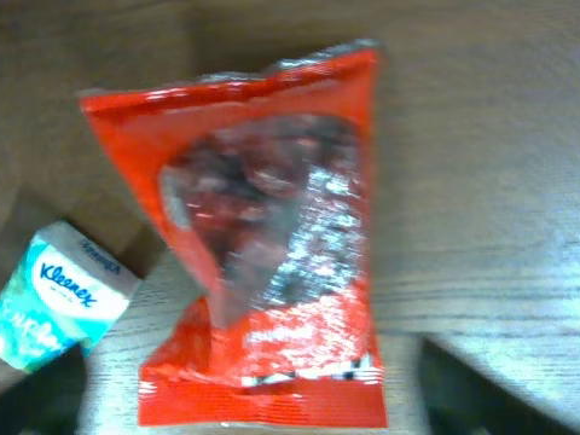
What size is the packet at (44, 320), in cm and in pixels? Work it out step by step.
Real size ~ 7.3 cm
Opposite edges: (13, 365), (98, 246)
Size in the image = sqrt((98 - 13)**2 + (365 - 246)**2) = 146 px
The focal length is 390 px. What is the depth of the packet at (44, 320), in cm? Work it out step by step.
Distance = focal length * real size / size in the image = 390 * 7.3 / 146 = 19.5 cm
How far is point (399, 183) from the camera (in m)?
0.173
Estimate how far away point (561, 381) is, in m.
0.193
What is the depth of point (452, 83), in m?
0.158
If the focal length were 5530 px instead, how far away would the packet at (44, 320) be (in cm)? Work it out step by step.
Distance = focal length * real size / size in the image = 5530 * 7.3 / 146 = 276.5 cm
